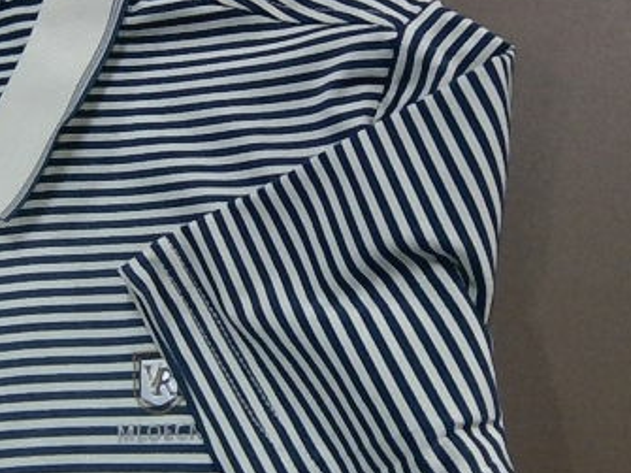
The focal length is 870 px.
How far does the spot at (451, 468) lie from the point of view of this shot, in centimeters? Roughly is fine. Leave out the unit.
25
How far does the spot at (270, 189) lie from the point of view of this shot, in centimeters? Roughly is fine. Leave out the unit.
30
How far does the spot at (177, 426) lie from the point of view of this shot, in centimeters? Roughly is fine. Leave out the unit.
30
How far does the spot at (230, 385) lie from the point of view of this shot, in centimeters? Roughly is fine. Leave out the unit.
30
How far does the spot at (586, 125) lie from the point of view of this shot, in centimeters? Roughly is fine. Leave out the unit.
29
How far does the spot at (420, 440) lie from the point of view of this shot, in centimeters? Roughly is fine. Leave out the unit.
26
